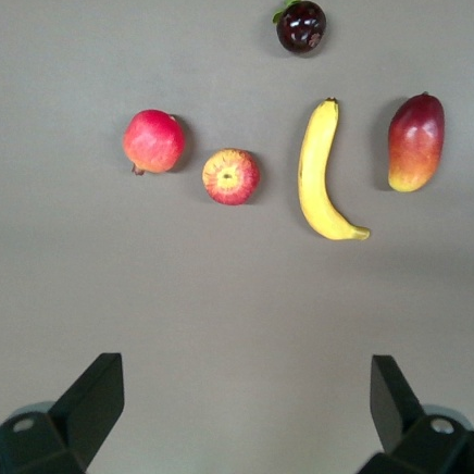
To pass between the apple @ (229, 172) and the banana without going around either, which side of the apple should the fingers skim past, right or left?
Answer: Right
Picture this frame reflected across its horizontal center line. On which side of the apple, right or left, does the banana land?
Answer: Right
